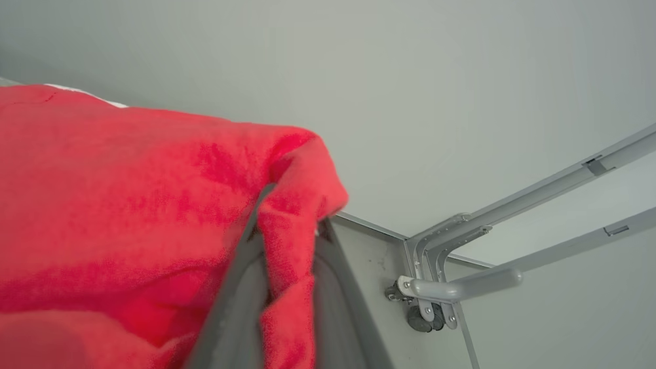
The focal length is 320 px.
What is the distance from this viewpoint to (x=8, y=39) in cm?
37.0

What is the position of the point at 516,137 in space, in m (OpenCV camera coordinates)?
(0.347, -0.089, 0.631)

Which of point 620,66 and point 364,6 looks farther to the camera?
point 620,66

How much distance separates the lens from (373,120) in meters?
0.589

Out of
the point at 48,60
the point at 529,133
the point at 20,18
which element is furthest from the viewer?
the point at 529,133

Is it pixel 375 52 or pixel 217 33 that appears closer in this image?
pixel 217 33

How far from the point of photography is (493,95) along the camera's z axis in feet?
1.817

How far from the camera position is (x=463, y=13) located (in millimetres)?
447

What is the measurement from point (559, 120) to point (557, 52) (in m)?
0.147

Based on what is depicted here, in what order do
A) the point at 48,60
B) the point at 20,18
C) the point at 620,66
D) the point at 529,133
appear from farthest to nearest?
1. the point at 529,133
2. the point at 620,66
3. the point at 48,60
4. the point at 20,18

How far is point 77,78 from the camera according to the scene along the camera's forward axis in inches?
17.09

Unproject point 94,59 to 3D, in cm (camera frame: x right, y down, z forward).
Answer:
(-33.5, -17.9, 41.5)

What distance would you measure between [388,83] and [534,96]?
245 mm

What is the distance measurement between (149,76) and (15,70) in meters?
0.192

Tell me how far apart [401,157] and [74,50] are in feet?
1.906

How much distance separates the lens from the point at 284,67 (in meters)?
0.476

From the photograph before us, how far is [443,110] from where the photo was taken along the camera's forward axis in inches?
22.75

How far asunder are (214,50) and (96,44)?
0.161m

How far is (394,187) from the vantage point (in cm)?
74.0

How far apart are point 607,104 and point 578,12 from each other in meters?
0.201

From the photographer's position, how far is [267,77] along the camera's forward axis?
48.4cm

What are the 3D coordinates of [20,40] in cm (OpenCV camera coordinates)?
(-41.6, -19.5, 37.4)

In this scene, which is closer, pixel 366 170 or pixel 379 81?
pixel 379 81
